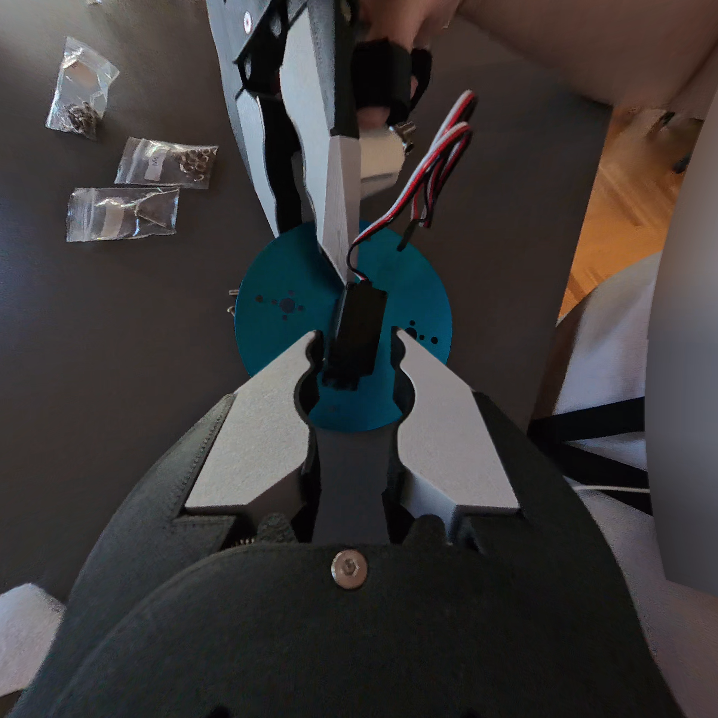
How far is point [635, 496] from where the picture was taken?
1: 5.2 inches
2: 13.7 inches
3: 22.4 inches
4: 8.4 inches
1
Point [282, 76] and point [21, 98]: which is further from the camera?
1: point [21, 98]
2: point [282, 76]
1
Which has the lower depth value, point [345, 306] or point [599, 571]?
1: point [599, 571]
2: point [345, 306]
1
Is point [134, 366] more than 3 inches from where the picture was taken?
1: No
2: Yes
2
